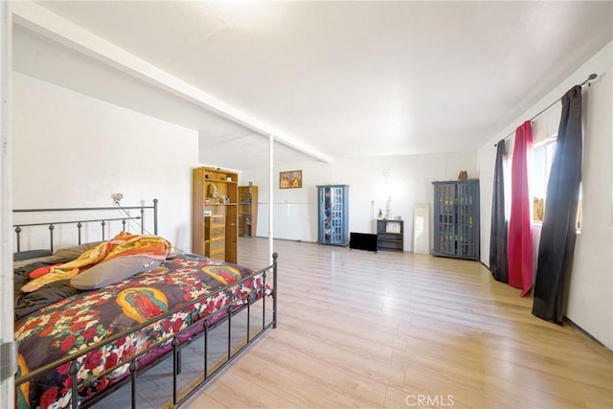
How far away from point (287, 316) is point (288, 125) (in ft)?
9.40

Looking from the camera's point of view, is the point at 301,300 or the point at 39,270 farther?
the point at 301,300

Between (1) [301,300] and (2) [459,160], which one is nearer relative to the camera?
(1) [301,300]

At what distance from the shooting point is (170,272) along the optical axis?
2008mm

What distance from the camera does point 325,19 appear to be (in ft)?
4.96

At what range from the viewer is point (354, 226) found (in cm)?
638

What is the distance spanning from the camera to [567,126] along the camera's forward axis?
2186mm

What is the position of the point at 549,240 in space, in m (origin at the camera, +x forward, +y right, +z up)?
(2.36, 2.61, -0.39)

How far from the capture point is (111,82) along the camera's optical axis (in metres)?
2.34

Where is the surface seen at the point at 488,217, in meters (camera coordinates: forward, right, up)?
(4.25, 3.52, -0.26)

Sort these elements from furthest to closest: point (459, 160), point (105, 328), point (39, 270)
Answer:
point (459, 160) → point (39, 270) → point (105, 328)

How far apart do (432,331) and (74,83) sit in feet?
14.9

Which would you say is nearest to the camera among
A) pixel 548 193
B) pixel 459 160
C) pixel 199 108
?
pixel 548 193

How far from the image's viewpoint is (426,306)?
8.95 ft

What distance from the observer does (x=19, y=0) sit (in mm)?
1368

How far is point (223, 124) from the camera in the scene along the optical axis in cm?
363

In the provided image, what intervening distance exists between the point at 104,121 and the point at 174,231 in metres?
1.76

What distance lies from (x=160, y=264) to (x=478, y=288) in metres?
4.21

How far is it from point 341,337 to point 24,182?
138 inches

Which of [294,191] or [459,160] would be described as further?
[294,191]

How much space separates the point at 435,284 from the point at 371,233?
2718 mm

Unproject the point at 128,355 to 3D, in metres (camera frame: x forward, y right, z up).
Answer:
(1.23, -0.99, -0.84)

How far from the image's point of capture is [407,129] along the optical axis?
3.80 metres
